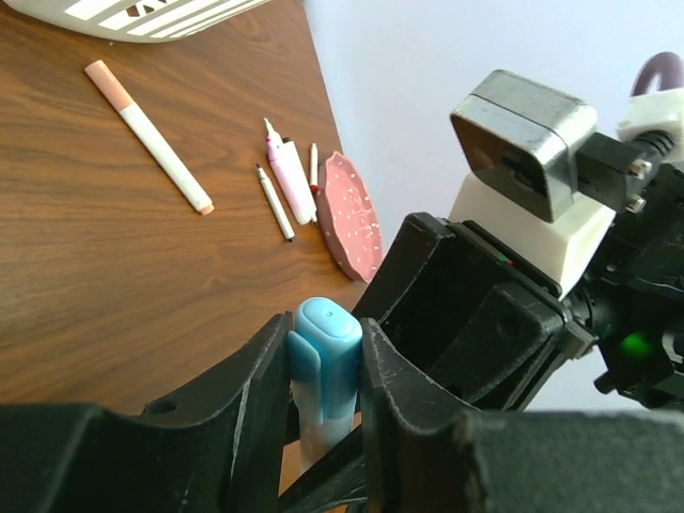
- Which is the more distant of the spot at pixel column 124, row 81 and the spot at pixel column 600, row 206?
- The spot at pixel column 124, row 81.
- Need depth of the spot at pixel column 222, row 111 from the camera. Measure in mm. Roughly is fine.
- Around 397 millimeters.
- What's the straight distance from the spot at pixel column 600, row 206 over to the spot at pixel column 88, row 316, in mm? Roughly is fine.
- Around 247 millimeters.
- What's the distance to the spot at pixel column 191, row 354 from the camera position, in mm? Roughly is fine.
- Around 285 millimeters.
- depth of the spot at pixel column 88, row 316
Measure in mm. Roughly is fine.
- Around 224 millimeters.
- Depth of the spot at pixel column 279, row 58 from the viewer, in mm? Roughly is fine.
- Around 555 millimeters.
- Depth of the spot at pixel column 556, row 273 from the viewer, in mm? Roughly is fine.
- Around 151 millimeters.
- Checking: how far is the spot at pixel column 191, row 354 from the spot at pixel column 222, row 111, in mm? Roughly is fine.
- Around 235 millimeters.
